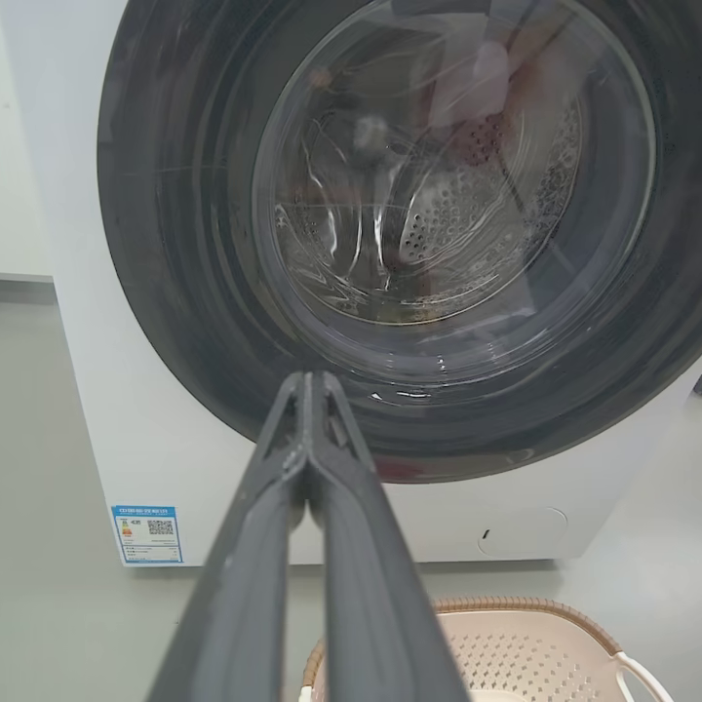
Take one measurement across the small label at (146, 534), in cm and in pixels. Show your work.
Physical size ≈ 6.4 cm
Endpoints: (118, 535), (177, 533)
Apparent size = √((177 − 118)² + (535 − 533)²) = 59 px
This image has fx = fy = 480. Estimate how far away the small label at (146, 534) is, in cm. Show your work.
Distance = focal length × physical size / apparent size = 480 × 6.4 / 59 = 52.1 cm
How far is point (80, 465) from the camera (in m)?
0.707
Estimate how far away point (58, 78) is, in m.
0.288
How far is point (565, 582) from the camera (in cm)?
60.6
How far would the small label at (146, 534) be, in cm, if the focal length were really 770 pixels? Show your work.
Distance = focal length × physical size / apparent size = 770 × 6.4 / 59 = 83.5 cm
